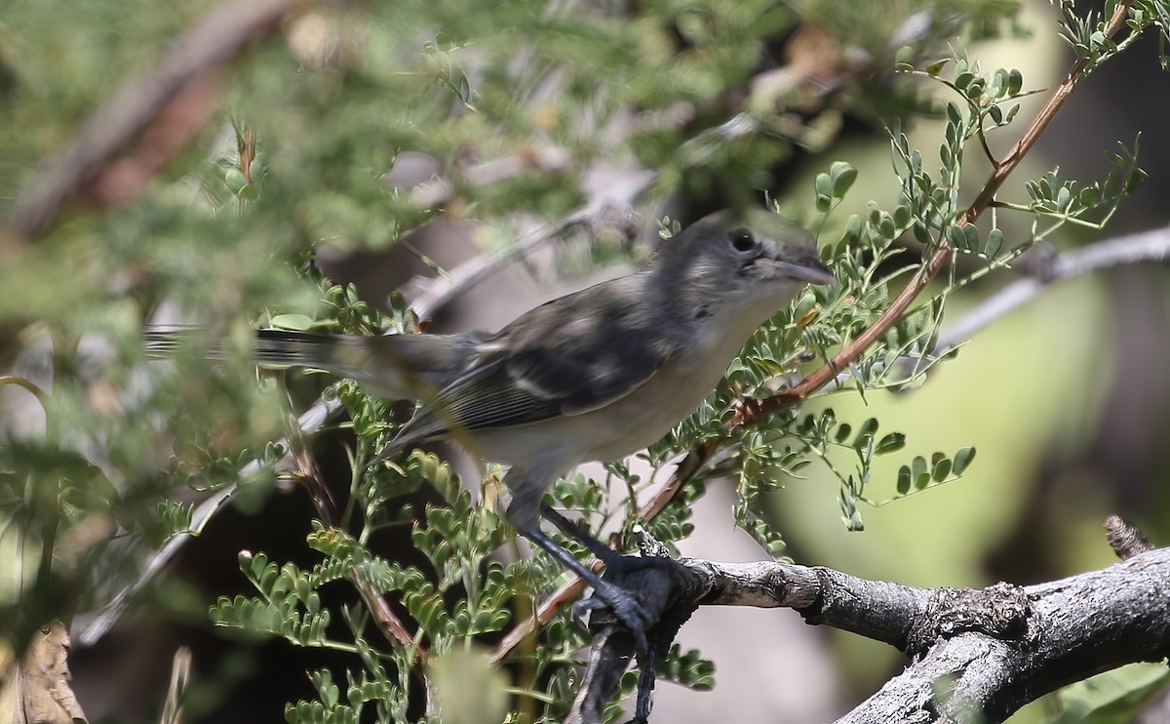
approx. length of the small gray bird @ <578, 365>: 11.3cm
measured depth of the small gray bird @ <578, 365>: 27.3cm
